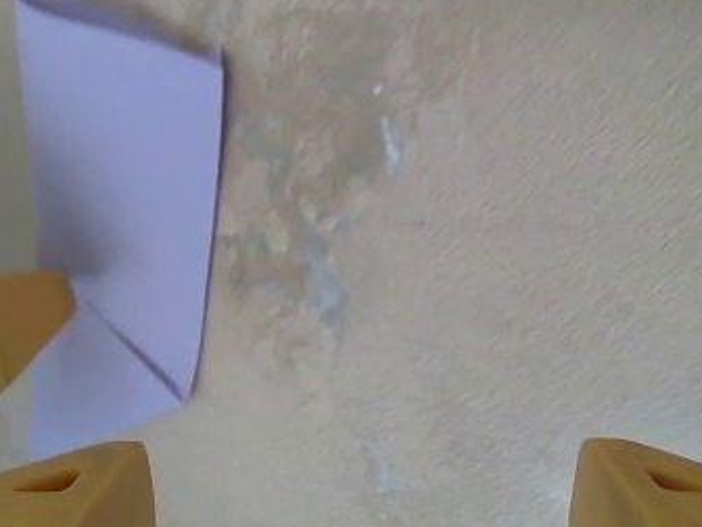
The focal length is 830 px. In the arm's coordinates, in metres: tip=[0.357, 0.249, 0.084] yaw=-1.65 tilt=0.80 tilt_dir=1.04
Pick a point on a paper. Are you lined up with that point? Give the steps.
Paper: pixel (124, 107)
Where the gripper would land, going straight down: (640, 327)
Gap right in the picture ≈ -0.155 m
Gap up in the picture ≈ 0.033 m
Picture right, in the arm's axes = (cos(yaw), sin(yaw)) = (cos(-1.65), sin(-1.65)) = (-0.079, -0.997)
Picture up, in the arm's axes = (-sin(yaw), cos(yaw)) = (0.997, -0.079)
Move = gap right · picture right + gap up · picture up = -0.155 · (-0.079, -0.997) + 0.033 · (0.997, -0.079) = (0.045, 0.152) m
New position = tip + move = (0.357, 0.249) + (0.045, 0.152) = (0.402, 0.401) m
Distance to move = √(0.045² + 0.152²) = 0.159 m
Lined up (within 0.02 m)? 0.159 ≥ 0.02, so no
